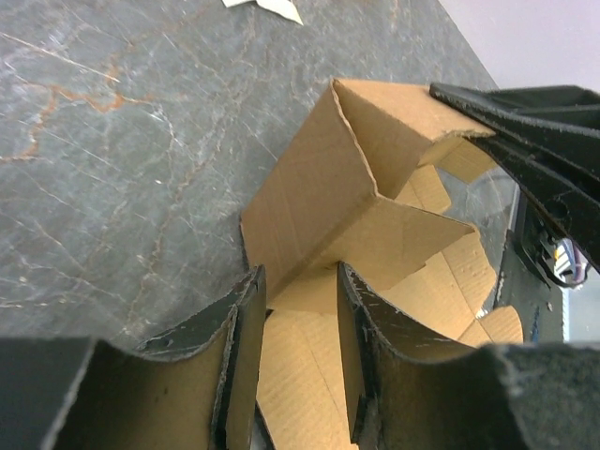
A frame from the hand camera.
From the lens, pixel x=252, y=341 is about 10.9 centimeters away.
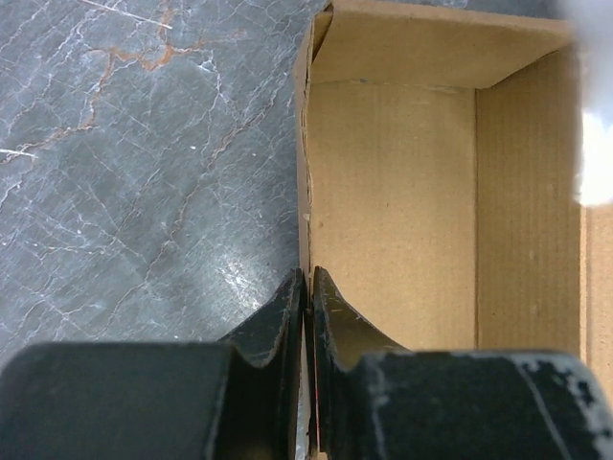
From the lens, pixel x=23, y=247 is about 18.0 centimeters away.
